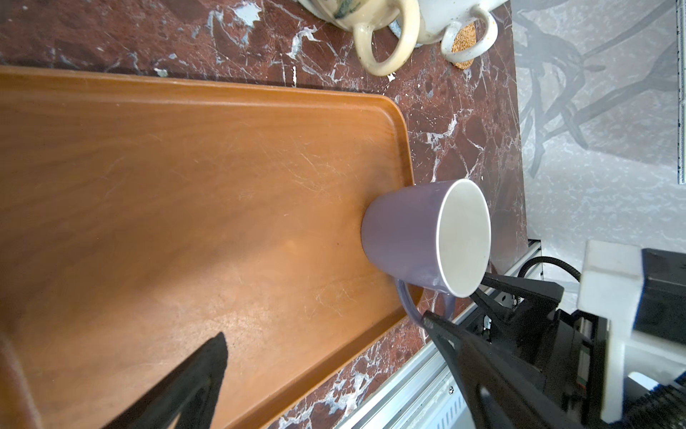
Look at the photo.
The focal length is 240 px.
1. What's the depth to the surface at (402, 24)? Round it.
Approx. 16 cm
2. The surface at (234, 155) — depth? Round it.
Approx. 17 cm
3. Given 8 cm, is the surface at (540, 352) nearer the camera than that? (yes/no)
No
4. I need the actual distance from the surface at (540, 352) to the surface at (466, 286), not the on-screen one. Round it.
Approx. 6 cm
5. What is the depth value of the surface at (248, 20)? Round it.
Approx. 18 cm
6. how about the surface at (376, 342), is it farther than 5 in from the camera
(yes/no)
Yes
